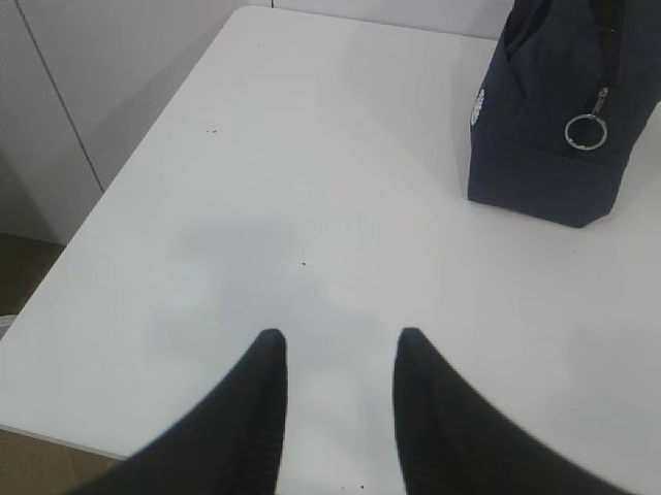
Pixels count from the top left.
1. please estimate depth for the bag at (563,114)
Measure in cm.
~34.3 cm
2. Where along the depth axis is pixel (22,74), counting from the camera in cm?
~74.8 cm
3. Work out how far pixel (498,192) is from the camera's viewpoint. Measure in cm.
~38.8 cm
